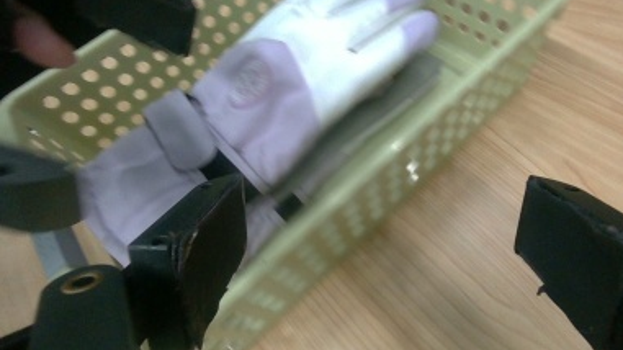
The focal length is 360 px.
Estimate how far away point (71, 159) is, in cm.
23.1
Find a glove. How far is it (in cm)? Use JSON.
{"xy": [342, 33], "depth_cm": 20.6}
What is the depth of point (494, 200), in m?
0.220
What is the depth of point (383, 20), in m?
0.214
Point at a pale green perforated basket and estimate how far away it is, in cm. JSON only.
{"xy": [72, 110], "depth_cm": 23.3}
